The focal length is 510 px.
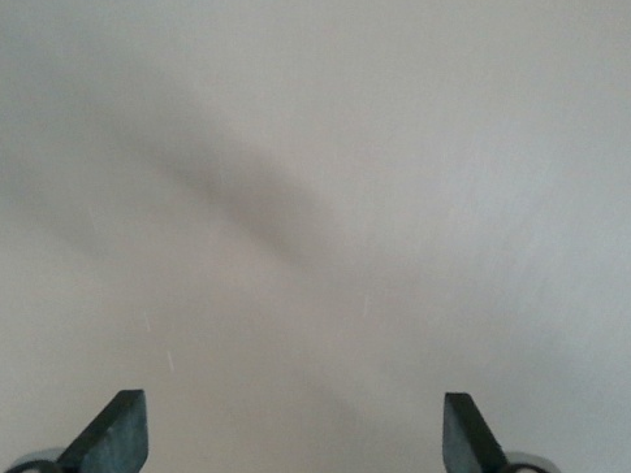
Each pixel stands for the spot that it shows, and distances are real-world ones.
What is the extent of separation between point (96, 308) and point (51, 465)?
0.527 feet

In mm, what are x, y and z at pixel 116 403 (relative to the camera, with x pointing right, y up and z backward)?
(-55, -46, -141)

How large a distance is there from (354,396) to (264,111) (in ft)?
0.53

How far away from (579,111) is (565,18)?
44 mm

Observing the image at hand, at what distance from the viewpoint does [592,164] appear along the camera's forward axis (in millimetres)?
248

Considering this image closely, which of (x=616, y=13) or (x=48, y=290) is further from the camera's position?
(x=48, y=290)

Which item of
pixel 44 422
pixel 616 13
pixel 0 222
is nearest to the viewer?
pixel 616 13

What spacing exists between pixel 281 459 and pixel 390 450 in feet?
0.21

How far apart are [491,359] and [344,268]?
9.8cm

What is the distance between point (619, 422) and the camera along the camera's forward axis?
0.29 metres

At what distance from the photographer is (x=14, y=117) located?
0.24 m

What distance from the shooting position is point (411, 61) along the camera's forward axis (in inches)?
9.20

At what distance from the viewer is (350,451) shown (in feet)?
0.95

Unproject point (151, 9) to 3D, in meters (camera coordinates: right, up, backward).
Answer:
(-0.073, 0.102, -0.226)

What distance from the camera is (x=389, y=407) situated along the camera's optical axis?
0.927 ft

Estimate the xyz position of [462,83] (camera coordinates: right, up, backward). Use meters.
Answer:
(0.070, 0.073, -0.236)

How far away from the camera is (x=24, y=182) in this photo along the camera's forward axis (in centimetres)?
24.5

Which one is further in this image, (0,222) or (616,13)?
(0,222)

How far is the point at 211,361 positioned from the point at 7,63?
175 millimetres

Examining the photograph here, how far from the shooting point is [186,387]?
277 mm

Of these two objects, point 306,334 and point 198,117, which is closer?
point 198,117

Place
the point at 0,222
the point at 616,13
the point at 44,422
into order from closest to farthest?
the point at 616,13
the point at 0,222
the point at 44,422

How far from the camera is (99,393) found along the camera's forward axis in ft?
0.91
